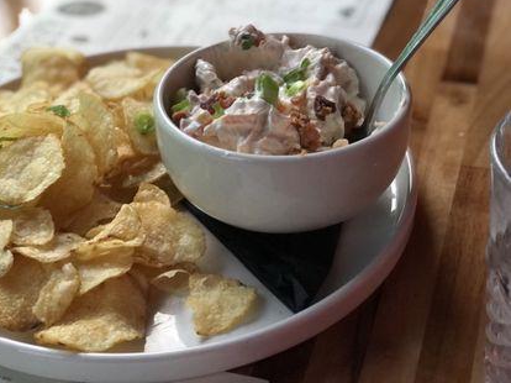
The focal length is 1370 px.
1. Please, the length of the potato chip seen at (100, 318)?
5.0 centimeters
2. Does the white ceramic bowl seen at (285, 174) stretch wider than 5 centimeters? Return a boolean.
true
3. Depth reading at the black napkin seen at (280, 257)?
62.3 centimeters
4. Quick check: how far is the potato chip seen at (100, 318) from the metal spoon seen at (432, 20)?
20.4 centimeters
